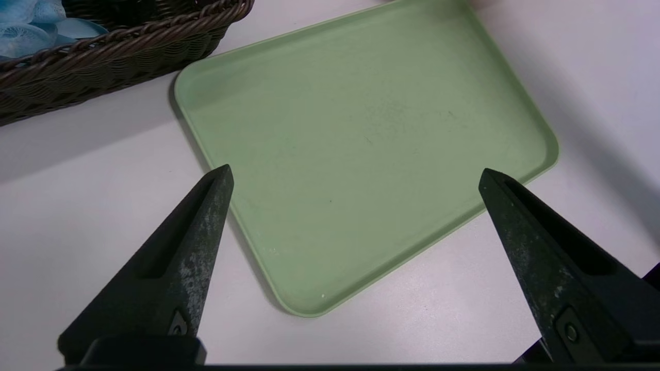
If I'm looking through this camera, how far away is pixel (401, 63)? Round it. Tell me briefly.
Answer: About 0.39 metres.
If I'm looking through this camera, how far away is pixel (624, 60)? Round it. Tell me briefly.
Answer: About 0.49 metres.
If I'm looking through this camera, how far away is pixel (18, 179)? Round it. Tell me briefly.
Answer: About 0.28 metres.
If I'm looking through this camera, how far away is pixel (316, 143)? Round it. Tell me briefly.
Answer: About 0.34 metres.
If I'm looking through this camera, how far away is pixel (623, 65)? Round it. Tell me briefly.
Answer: About 0.49 metres.
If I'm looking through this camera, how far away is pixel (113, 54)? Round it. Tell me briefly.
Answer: About 0.22 metres.
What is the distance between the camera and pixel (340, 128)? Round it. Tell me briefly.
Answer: Looks like 0.35 metres.
